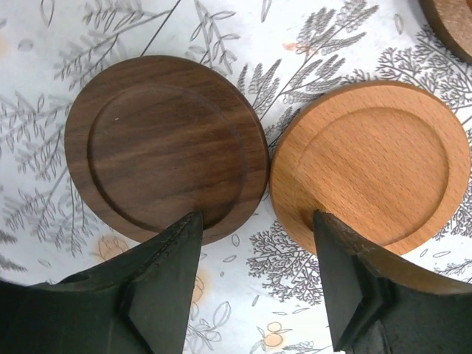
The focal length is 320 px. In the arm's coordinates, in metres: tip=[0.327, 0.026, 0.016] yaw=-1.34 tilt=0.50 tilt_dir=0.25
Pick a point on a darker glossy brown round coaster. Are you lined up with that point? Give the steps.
Darker glossy brown round coaster: at (165, 141)
Spot straight below the gripper: (263, 212)
Offset right in the picture ≈ -0.042 m
Offset up in the picture ≈ 0.037 m
Picture right, in the arm's axes = (cos(yaw), sin(yaw)) = (cos(-1.34), sin(-1.34)) = (0.229, -0.973)
Picture up, in the arm's axes = (-sin(yaw), cos(yaw)) = (0.973, 0.229)
Move = offset right × picture right + offset up × picture up = -0.042 × (0.229, -0.973) + 0.037 × (0.973, 0.229) = (0.026, 0.049) m
New position = tip + move = (0.327, 0.026) + (0.026, 0.049) = (0.353, 0.075) m
Length of the move = √(0.026² + 0.049²) = 0.055 m
Lined up (within 0.02 m)? 0.055 ≥ 0.02, so no
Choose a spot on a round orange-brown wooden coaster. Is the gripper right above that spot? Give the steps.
Round orange-brown wooden coaster: at (371, 166)
Spot straight below the gripper: (263, 212)
Offset right in the picture ≈ 0.048 m
Offset up in the picture ≈ 0.027 m
Picture right, in the arm's axes = (cos(yaw), sin(yaw)) = (cos(-1.34), sin(-1.34)) = (0.229, -0.973)
Picture up, in the arm's axes = (-sin(yaw), cos(yaw)) = (0.973, 0.229)
Move = offset right × picture right + offset up × picture up = 0.048 × (0.229, -0.973) + 0.027 × (0.973, 0.229) = (0.037, -0.041) m
New position = tip + move = (0.327, 0.026) + (0.037, -0.041) = (0.364, -0.015) m
Length of the move = √(0.037² + (-0.041)²) = 0.055 m
Lined up (within 0.02 m)? 0.055 ≥ 0.02, so no
